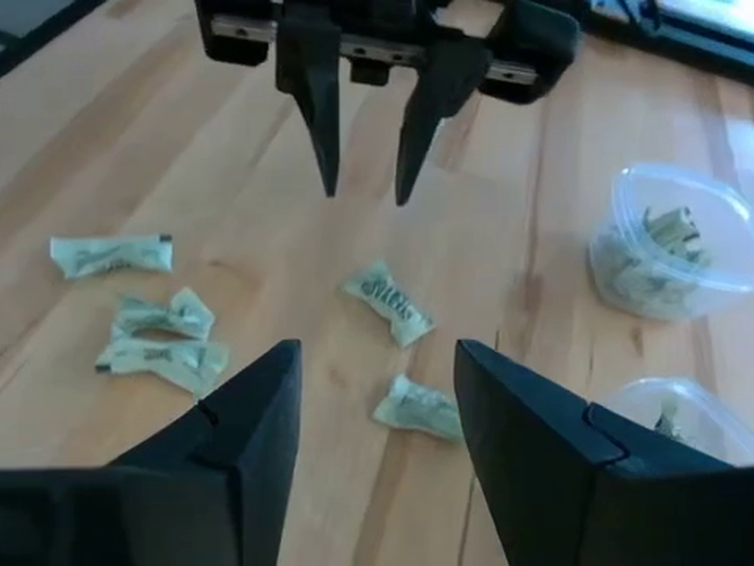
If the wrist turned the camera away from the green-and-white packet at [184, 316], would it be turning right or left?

right

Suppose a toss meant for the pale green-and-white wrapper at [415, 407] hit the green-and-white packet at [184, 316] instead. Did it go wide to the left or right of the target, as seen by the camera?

left

